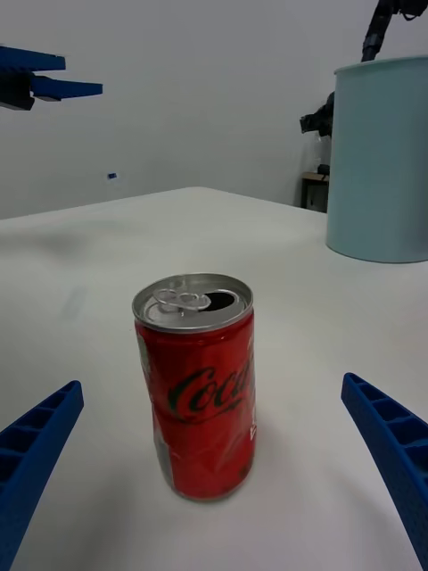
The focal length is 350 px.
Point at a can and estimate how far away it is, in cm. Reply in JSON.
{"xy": [198, 384], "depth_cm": 13.9}
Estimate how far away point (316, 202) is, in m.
2.023
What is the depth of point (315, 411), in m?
0.223
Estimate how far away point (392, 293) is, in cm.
36.5
